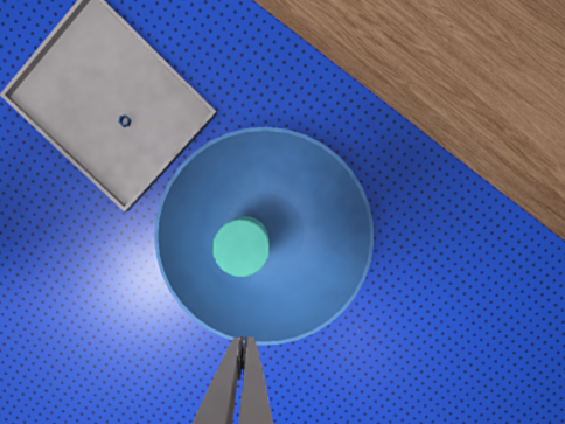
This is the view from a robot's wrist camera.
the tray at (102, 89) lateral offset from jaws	14 centimetres to the left
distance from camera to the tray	32 centimetres
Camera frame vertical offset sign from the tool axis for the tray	up
